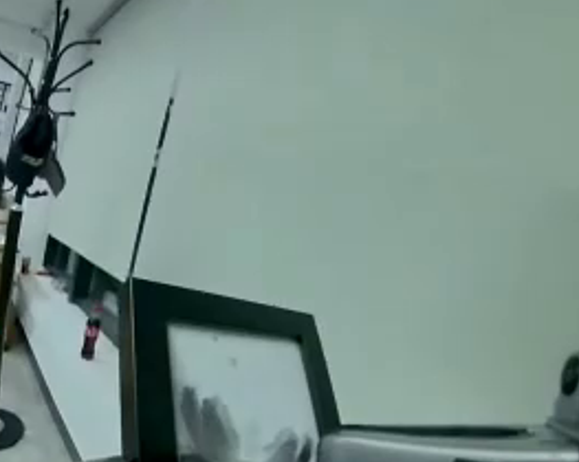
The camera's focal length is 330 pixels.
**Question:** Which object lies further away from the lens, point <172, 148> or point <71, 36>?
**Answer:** Measured from the camera, the farther of point <172, 148> and point <71, 36> is point <71, 36>.

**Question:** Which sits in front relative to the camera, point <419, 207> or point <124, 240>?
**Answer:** Of the two, point <419, 207> and point <124, 240>, the one nearest the camera is point <419, 207>.

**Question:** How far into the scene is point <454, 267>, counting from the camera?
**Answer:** Point <454, 267> is at a depth of 0.62 m.

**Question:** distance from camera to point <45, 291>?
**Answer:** The z-distance from the camera to point <45, 291> is 1.85 m.

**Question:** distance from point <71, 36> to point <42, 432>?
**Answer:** A string stretched from point <71, 36> to point <42, 432> would measure 3.11 m.

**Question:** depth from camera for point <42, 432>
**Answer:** The picture puts point <42, 432> at a depth of 1.00 m.

